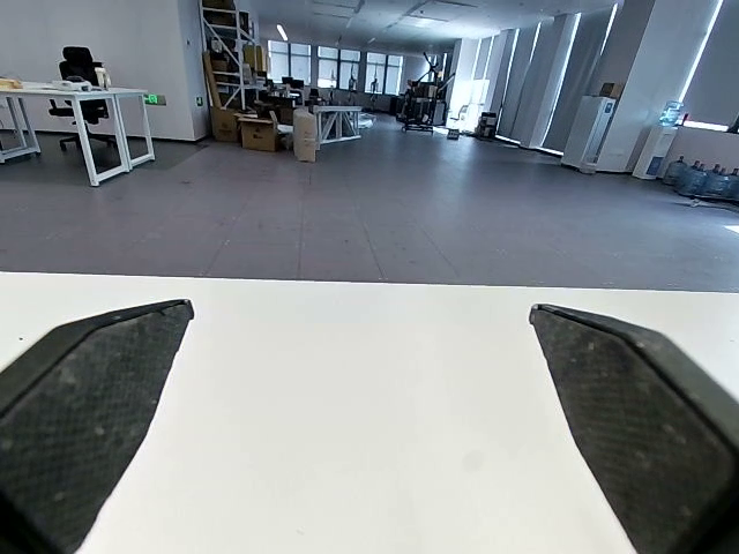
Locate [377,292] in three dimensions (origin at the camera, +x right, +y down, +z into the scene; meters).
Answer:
(0.009, -0.003, 0.393)

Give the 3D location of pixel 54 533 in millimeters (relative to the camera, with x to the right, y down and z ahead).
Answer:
(-49, 38, 54)

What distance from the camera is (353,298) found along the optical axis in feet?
1.252

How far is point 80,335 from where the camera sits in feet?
0.209

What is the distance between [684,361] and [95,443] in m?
0.106

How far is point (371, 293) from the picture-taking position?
0.390 meters

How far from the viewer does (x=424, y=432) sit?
9.73 inches

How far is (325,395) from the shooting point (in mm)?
270

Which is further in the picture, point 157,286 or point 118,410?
point 157,286

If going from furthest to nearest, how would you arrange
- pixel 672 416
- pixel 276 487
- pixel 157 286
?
pixel 157 286 → pixel 276 487 → pixel 672 416

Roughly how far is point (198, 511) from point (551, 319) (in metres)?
0.210

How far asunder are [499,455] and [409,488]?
6.7 centimetres

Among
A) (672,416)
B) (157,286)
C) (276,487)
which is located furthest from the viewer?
(157,286)

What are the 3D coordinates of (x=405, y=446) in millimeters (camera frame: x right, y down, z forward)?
(25, 103, 237)

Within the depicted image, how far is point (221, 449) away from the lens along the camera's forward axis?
225 millimetres

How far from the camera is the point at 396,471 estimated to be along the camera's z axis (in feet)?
0.724

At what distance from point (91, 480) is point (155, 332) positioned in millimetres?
32

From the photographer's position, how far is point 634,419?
0.062m

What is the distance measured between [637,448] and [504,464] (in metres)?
0.192

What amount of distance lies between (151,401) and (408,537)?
166 mm

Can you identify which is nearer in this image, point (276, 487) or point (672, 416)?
point (672, 416)

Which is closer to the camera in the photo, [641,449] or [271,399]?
[641,449]

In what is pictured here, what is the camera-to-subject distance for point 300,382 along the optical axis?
0.916 feet
